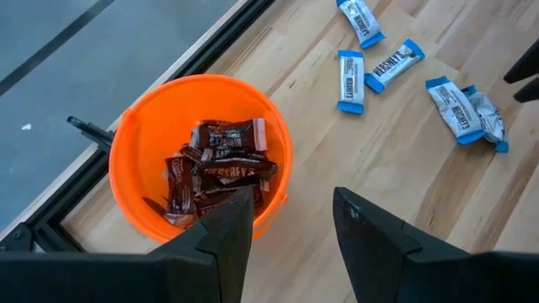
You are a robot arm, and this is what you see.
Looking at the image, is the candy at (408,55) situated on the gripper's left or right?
right
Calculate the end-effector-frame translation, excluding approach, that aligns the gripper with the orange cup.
Move 0.075 m to the left and 0.017 m up to align with the orange cup.
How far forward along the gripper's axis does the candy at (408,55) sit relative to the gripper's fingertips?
It's 0.295 m.
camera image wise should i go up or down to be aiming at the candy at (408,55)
Up, in the image.
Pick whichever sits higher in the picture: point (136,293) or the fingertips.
In the picture, the fingertips appear higher than point (136,293).
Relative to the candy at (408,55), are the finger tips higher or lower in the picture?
The finger tips are lower in the picture.
